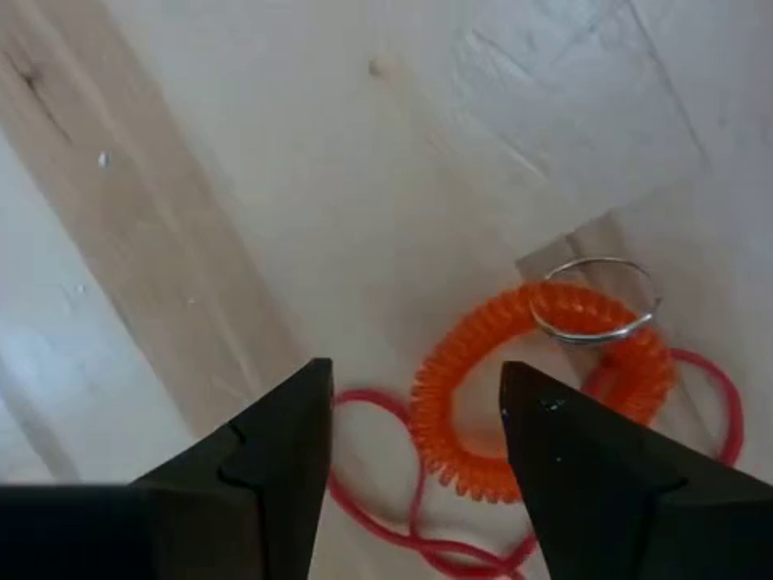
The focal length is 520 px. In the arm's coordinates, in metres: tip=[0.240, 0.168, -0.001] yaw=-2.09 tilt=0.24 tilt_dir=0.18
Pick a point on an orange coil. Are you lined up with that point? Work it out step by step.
Orange coil: at (487, 329)
Spot straight below the gripper: (420, 372)
Offset right in the image ≈ 0.014 m
Offset up in the image ≈ 0.010 m
Image right, in the arm's axes = (cos(yaw), sin(yaw)) = (cos(-2.09), sin(-2.09)) = (-0.496, -0.868)
Image up, in the arm's axes = (-sin(yaw), cos(yaw)) = (0.868, -0.496)
Move = offset right * image right + offset up * image up = 0.014 * (-0.496, -0.868) + 0.010 * (0.868, -0.496) = (0.002, -0.017) m
New position = tip + move = (0.240, 0.168) + (0.002, -0.017) = (0.242, 0.151) m
Distance to move = sqrt(0.002^2 + (-0.017)^2) = 0.017 m
Lined up (within 0.02 m)? 0.017 < 0.02, so yes
